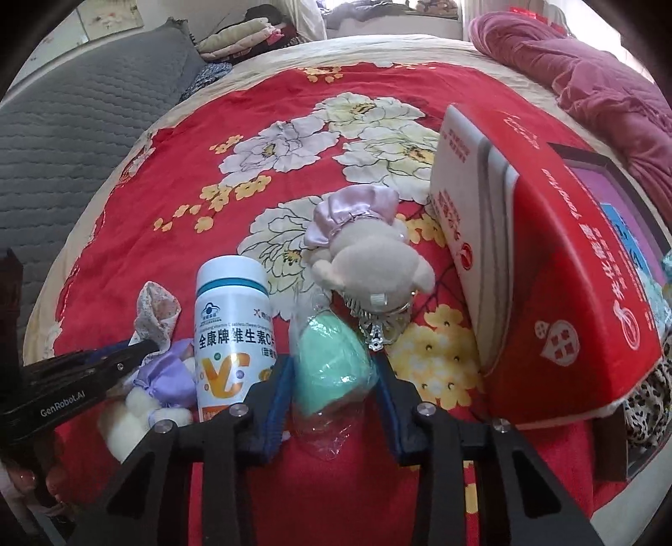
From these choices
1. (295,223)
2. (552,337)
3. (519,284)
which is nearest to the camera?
(552,337)

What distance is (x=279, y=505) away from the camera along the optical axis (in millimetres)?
102

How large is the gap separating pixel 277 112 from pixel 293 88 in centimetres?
10.3

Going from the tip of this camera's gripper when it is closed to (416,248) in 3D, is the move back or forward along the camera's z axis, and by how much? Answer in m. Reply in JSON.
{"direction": "forward", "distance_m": 0.039}

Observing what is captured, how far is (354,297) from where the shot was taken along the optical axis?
0.123 metres

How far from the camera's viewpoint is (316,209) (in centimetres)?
16.1

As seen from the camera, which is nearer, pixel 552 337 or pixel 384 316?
pixel 552 337

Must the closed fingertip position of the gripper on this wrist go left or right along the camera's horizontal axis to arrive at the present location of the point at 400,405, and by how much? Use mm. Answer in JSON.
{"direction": "right", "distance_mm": 22}

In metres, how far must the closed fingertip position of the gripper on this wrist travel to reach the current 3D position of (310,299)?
0.048

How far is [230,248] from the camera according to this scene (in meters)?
0.201

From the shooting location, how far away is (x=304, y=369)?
109mm

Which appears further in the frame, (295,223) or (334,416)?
(295,223)

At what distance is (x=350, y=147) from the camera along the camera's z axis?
246 mm

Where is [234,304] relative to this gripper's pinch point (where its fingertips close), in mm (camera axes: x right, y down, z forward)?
(-54, -31, 2)

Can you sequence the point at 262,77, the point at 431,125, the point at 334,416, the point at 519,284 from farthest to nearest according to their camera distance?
the point at 262,77 → the point at 431,125 → the point at 334,416 → the point at 519,284

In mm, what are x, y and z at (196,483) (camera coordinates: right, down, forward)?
(-87, 120, 113)

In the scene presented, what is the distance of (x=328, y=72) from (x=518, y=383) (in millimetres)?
592

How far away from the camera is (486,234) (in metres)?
0.109

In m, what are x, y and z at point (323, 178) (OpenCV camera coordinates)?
(-0.009, -0.104, 0.217)

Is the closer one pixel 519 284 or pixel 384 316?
pixel 519 284

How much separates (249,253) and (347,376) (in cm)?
13.1

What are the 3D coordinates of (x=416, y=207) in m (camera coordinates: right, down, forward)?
(0.064, -0.067, 0.185)

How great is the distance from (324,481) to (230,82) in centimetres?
110.2

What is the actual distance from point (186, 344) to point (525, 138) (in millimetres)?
248

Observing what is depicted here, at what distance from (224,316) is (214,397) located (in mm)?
42

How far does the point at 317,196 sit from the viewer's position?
20.6 cm

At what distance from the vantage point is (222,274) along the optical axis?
0.457 feet
